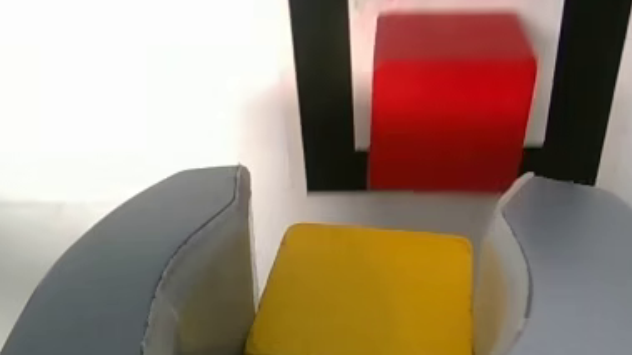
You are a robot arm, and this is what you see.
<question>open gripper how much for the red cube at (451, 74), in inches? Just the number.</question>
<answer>1.5</answer>
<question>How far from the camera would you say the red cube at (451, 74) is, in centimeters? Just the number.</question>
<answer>16.4</answer>
